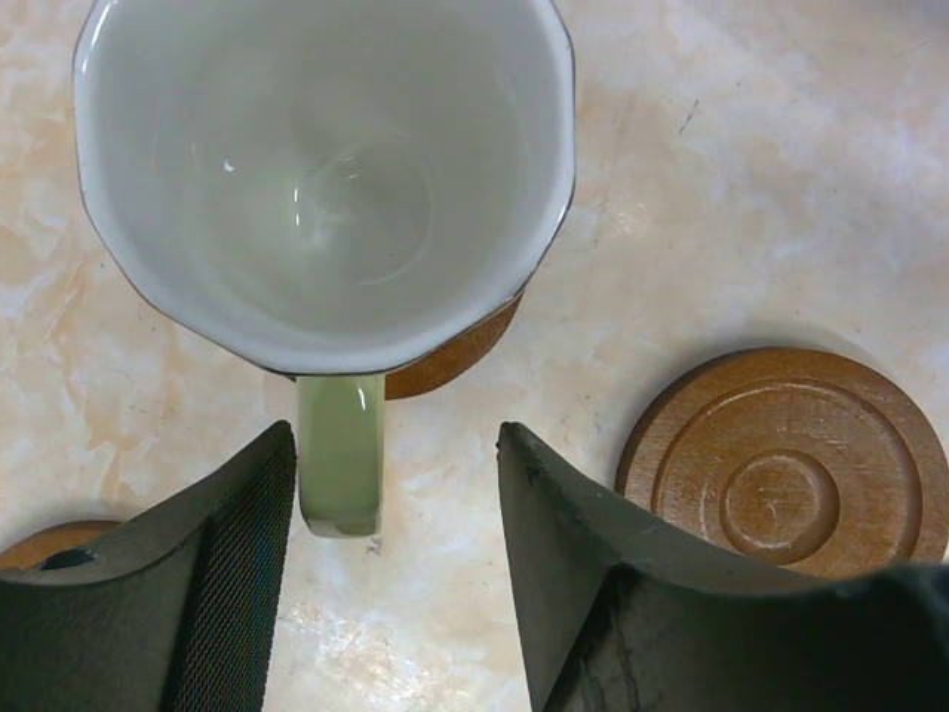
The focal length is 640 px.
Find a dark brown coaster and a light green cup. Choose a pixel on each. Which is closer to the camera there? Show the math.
Dark brown coaster: pixel (785, 456), depth ≈ 21.9 cm
Light green cup: pixel (278, 117), depth ≈ 12.8 cm
Compare the depths: 12.8 < 21.9
Closer to the camera: light green cup
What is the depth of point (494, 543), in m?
0.23
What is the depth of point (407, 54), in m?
0.12
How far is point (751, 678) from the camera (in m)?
0.05
